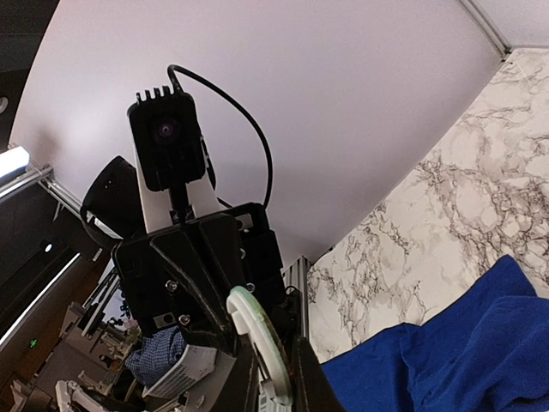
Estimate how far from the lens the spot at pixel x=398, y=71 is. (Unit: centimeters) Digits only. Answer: 54.0
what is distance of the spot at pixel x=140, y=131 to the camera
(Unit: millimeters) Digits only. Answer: 139
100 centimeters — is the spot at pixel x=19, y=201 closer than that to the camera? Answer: Nope.
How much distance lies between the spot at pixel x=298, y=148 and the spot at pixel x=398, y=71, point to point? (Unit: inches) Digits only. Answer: 10.8
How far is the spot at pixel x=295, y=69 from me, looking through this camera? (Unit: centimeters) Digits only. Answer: 55.9
